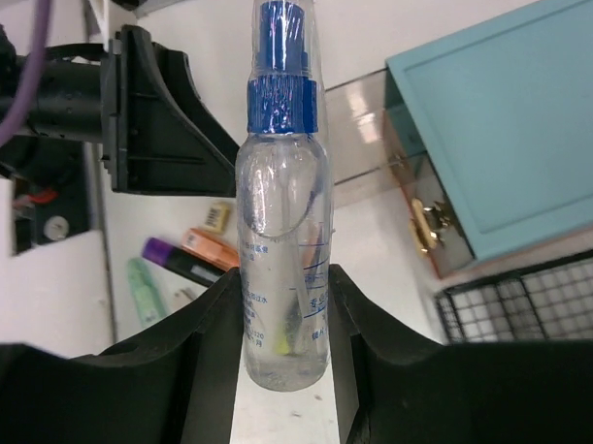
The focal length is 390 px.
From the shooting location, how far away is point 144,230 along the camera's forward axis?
0.45 metres

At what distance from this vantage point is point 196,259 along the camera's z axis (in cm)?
42.0

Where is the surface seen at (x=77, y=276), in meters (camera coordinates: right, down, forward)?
(-0.259, 0.065, 0.452)

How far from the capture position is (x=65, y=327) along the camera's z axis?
438mm

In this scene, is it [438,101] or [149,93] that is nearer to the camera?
[149,93]

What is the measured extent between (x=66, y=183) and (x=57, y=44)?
0.740ft

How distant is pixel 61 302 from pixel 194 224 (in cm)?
18.3

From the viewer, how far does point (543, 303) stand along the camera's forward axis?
13.91 inches

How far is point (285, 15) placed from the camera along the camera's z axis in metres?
0.11

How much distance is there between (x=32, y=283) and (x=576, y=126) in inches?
22.17

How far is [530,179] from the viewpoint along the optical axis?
24.5cm

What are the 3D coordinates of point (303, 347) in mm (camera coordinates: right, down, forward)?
(2, 44, 133)

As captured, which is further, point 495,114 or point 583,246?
point 583,246

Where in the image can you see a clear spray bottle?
(280, 212)

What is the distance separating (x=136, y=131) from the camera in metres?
0.24

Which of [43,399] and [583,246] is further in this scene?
[583,246]

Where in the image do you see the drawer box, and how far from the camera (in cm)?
(512, 135), 25.4 cm

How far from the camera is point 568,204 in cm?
23.6
